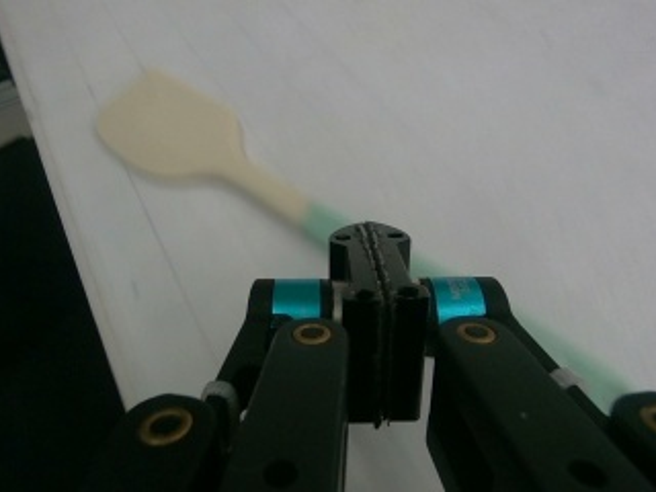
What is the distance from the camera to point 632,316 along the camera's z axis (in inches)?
4.72

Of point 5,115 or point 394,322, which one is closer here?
point 394,322

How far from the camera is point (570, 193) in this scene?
142 mm

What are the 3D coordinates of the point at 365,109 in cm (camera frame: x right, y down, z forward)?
(1.4, -5.1, 16.8)

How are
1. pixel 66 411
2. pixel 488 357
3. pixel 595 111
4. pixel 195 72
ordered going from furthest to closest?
pixel 66 411 → pixel 195 72 → pixel 595 111 → pixel 488 357

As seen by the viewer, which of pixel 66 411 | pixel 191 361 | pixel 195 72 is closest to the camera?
pixel 191 361

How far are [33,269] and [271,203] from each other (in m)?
0.198

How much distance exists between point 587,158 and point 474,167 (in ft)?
0.120

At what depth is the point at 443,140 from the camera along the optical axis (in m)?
0.157

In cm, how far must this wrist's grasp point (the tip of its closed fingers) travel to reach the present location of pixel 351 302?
3.9

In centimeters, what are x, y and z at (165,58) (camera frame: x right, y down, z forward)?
(-7.2, -8.3, 19.4)

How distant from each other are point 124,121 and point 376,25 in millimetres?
114

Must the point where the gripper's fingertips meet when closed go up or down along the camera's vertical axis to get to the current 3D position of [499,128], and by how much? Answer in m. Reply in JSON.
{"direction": "up", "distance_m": 0.048}

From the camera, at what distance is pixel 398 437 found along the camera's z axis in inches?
4.24

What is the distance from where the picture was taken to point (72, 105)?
0.601ft

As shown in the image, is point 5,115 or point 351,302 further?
point 5,115

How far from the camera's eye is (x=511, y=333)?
0.213 feet

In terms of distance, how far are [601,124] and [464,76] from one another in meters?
0.051

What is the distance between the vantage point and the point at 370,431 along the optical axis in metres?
0.109

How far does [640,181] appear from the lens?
14.2 centimetres

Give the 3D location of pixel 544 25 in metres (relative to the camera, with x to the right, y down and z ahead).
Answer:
(0.090, -0.092, 0.186)

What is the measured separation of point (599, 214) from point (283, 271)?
9.8 cm

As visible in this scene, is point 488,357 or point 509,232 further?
point 509,232

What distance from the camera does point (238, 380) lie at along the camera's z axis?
67 mm

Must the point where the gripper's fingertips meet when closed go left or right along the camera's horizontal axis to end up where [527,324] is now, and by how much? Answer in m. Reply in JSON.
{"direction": "right", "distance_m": 0.047}

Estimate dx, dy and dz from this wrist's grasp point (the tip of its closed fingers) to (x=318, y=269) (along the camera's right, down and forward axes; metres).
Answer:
(-0.009, 0.001, 0.024)

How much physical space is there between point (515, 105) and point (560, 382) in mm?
128
